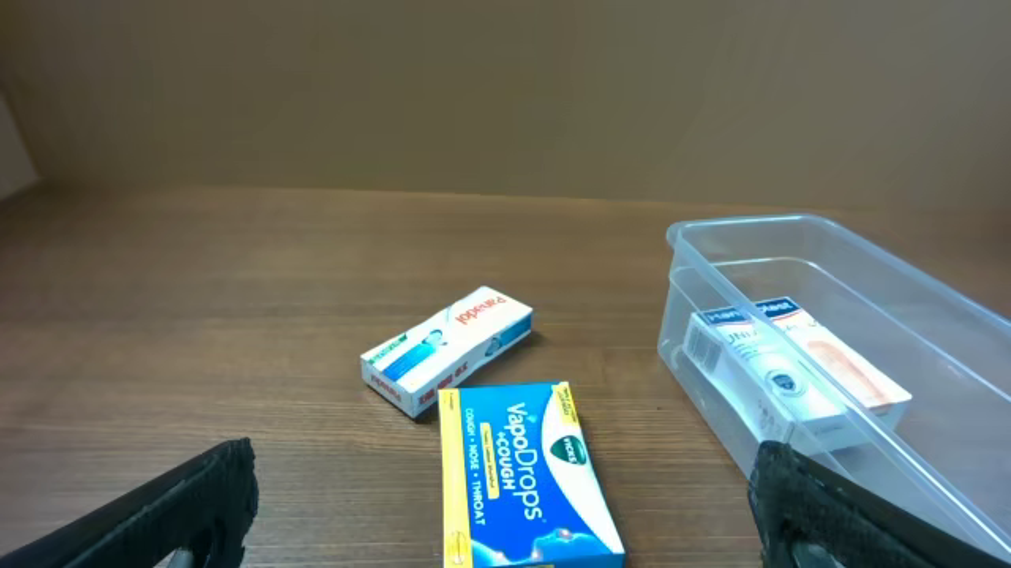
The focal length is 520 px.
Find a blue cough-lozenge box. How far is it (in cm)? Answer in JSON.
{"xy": [525, 507], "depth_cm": 24.1}
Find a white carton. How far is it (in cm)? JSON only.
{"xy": [430, 357], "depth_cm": 32.8}
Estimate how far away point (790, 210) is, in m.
0.624
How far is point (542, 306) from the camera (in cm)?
43.0
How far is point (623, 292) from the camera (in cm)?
45.5
